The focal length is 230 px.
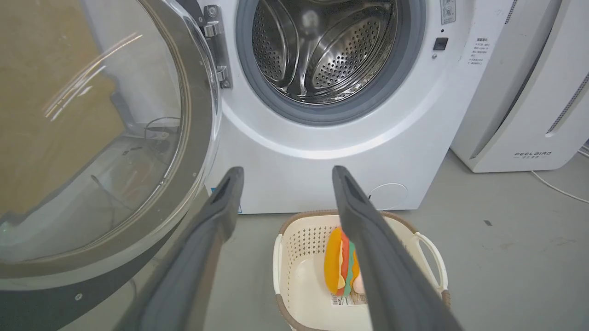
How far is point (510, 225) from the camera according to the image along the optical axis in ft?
2.110

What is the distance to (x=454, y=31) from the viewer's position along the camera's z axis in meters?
0.392

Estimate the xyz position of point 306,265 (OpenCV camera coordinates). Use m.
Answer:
(0.037, 0.267, 0.565)

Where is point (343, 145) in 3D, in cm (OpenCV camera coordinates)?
(12.5, -3.3, 54.3)

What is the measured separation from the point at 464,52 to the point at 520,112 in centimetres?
45.3

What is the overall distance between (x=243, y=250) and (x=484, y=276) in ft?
2.031

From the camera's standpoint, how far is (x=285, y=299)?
0.417 metres

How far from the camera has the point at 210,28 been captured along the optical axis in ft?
1.264

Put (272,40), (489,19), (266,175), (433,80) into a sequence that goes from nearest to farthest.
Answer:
(489,19) < (433,80) < (266,175) < (272,40)

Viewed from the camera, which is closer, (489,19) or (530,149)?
(489,19)

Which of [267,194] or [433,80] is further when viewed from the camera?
[267,194]

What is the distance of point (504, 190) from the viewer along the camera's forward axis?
2.484ft

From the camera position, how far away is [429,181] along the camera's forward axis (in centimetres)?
59.9

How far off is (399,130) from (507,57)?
0.495 metres

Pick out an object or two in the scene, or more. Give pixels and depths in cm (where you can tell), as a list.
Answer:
- cream slotted plastic basket (428, 250)
- soft burger toy (338, 267): 47.5 cm

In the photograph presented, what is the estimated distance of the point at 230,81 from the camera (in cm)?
45.2

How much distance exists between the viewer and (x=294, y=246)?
0.544 m

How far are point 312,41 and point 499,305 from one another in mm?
873
